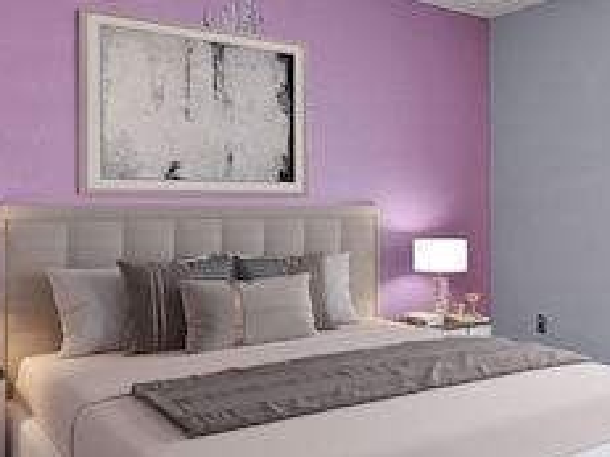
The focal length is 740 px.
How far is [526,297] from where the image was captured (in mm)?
5232

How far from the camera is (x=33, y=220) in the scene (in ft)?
13.4

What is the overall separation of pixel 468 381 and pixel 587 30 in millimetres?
2942

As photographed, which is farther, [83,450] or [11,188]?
[11,188]

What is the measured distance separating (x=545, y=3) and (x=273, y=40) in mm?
1955

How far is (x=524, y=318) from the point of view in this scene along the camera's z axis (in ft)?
17.3

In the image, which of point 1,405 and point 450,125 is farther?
point 450,125

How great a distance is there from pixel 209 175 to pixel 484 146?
2197mm

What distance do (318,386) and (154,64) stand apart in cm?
234

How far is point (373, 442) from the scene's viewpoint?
2.22 metres

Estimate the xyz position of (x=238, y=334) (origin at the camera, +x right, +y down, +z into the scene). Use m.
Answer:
(-0.27, 0.50, 3.72)

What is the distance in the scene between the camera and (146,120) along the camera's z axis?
4.37 meters

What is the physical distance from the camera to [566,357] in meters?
3.08

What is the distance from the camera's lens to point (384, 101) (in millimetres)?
5074

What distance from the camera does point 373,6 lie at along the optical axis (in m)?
5.02

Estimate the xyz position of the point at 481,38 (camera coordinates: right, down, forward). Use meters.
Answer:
(1.38, -1.48, 5.56)

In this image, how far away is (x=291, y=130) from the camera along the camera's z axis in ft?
15.5

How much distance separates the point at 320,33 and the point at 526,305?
7.84 ft

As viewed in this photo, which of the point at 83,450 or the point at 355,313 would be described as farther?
the point at 355,313

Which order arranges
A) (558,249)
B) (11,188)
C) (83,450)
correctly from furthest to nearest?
(558,249)
(11,188)
(83,450)

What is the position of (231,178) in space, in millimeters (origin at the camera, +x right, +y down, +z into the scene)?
(-379, -293, 4552)

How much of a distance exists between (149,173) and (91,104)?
449 mm

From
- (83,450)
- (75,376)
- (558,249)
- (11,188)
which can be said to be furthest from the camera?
(558,249)
